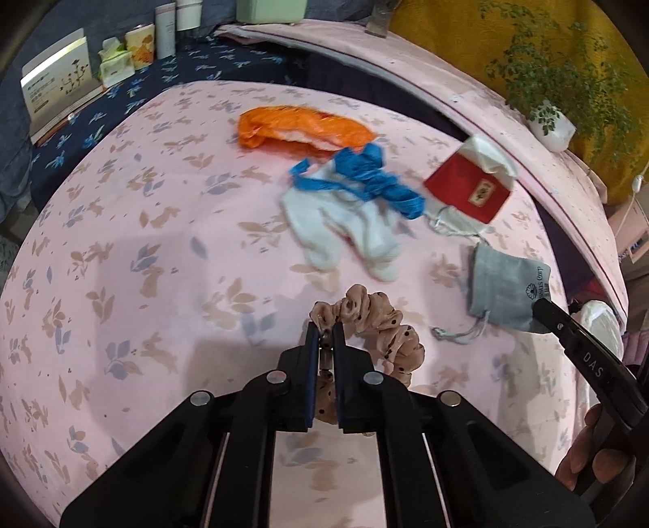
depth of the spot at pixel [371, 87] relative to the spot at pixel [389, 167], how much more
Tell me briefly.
Something like 0.245 meters.
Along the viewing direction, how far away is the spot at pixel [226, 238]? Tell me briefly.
0.166 meters or so.
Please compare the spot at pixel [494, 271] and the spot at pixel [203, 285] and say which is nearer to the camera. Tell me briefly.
The spot at pixel [203, 285] is closest.
